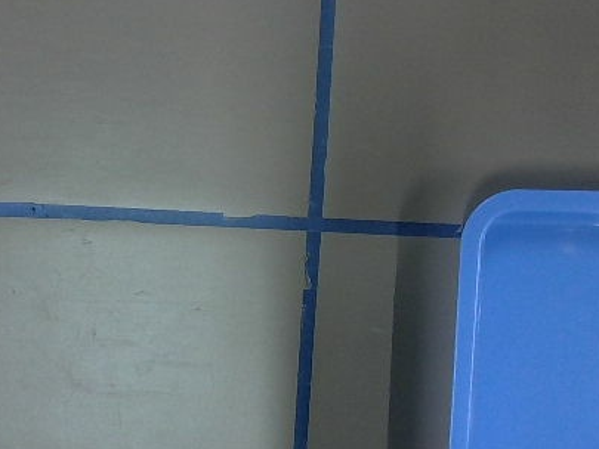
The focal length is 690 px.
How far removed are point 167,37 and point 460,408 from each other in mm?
320

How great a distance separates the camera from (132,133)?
465 mm

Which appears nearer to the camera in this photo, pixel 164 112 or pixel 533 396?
pixel 164 112

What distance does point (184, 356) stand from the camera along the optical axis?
1.581 ft

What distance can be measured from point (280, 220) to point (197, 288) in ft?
0.247

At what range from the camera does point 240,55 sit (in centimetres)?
46.5

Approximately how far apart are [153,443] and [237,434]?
61 mm

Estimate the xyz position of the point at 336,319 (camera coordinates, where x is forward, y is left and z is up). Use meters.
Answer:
(0.487, -0.026, -0.068)

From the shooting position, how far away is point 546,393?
1.647 feet

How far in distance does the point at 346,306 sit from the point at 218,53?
0.196 m

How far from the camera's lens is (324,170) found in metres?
0.476

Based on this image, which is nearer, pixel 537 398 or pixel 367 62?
pixel 367 62

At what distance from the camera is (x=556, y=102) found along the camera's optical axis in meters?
0.483

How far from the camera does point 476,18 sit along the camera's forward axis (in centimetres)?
47.4

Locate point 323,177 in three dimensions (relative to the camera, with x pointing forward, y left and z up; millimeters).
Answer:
(477, -16, 32)

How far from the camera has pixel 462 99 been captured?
1.569 ft

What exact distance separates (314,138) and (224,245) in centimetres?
9.7

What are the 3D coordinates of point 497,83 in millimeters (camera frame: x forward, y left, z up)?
(479, -134, 96)

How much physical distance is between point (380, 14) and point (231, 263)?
0.197 m

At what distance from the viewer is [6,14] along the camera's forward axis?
1.481 ft

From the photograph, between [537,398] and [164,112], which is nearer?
[164,112]
